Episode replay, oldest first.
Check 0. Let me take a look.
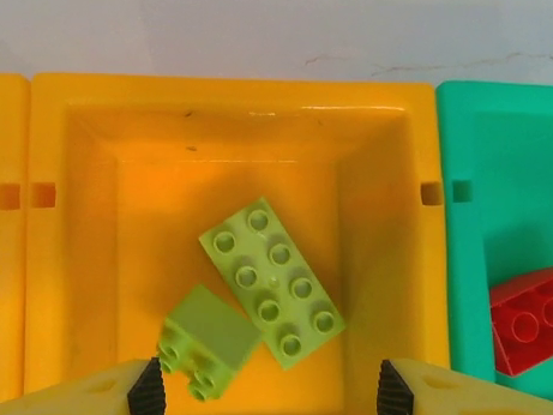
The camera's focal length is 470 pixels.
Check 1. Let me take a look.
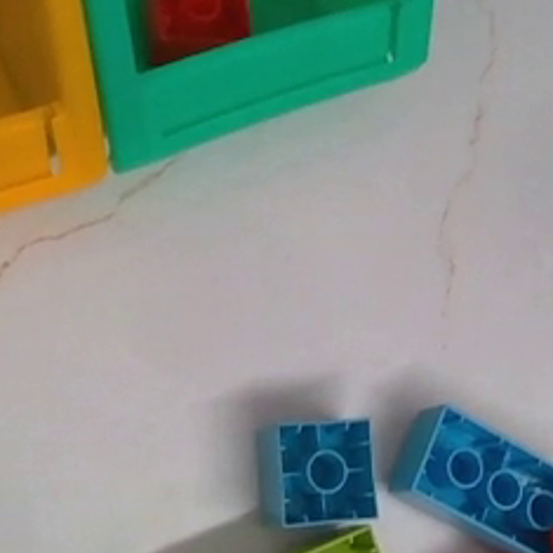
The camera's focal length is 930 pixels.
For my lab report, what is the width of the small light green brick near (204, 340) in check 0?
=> About 1.3 inches.
